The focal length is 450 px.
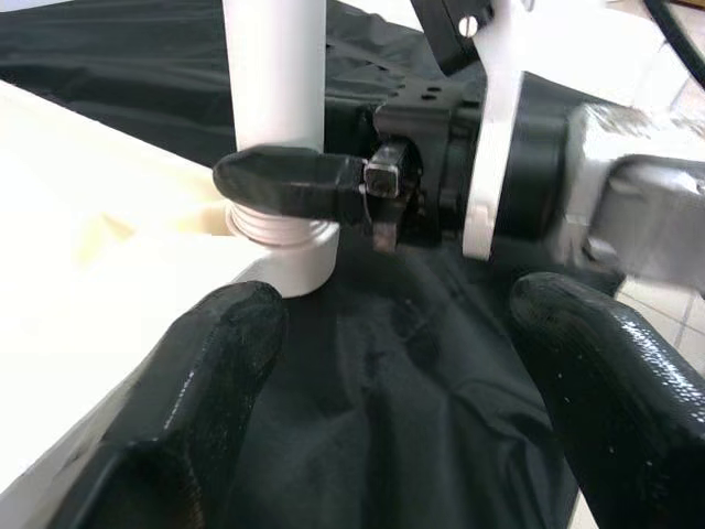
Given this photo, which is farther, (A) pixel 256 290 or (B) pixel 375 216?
(B) pixel 375 216

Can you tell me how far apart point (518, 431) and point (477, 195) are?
3.94 inches

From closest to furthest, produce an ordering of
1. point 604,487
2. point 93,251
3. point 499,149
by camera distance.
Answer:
1. point 604,487
2. point 499,149
3. point 93,251

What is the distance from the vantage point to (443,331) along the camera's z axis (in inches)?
8.02

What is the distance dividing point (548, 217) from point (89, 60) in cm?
38.5

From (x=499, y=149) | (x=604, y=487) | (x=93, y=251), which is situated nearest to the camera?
(x=604, y=487)

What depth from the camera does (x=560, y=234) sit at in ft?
0.462

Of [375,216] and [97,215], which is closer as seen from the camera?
[375,216]

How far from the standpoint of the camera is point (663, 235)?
125 mm

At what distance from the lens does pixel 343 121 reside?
18.7cm

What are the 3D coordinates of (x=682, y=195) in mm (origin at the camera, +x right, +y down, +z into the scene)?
(85, -18, 118)

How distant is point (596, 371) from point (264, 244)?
0.143 m

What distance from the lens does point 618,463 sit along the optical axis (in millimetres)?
64

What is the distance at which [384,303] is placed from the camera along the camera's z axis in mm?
213

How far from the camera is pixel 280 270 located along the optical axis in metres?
0.196

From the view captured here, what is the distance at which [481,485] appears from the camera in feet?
0.537

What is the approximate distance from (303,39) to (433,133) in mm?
57

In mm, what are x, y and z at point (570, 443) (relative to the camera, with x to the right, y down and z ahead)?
(36, 31, 78)

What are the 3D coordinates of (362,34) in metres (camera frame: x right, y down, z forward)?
(0.004, -0.228, 0.450)

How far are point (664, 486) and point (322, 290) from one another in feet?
0.566

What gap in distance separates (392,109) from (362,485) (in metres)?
0.129

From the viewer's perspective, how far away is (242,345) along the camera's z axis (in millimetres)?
78

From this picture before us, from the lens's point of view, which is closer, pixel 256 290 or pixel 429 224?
pixel 256 290
